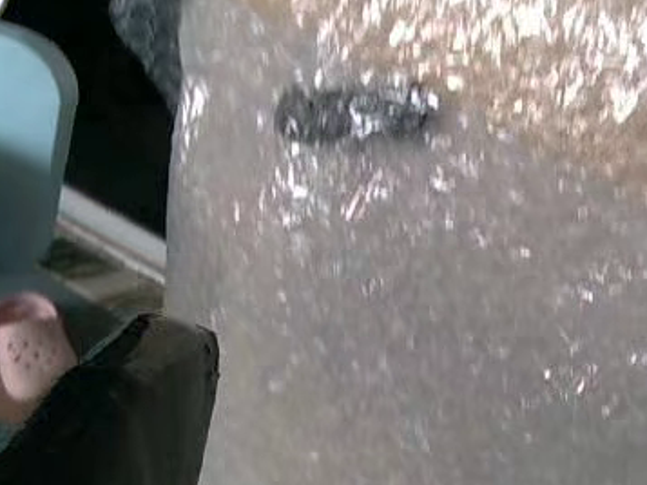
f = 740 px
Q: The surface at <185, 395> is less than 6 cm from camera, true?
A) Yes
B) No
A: B) No
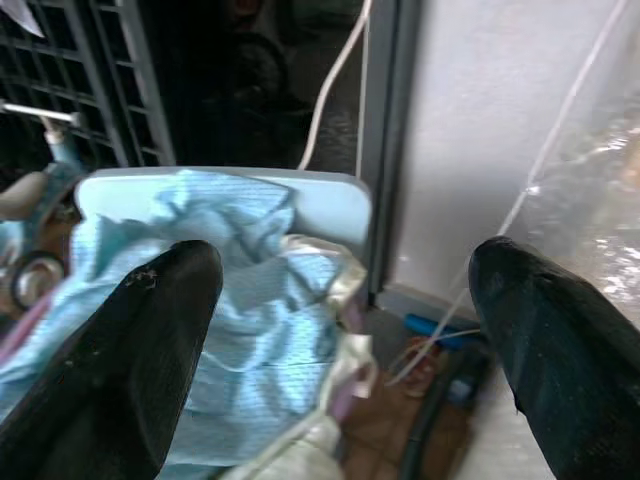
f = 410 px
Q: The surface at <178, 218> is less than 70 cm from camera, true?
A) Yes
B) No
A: A) Yes
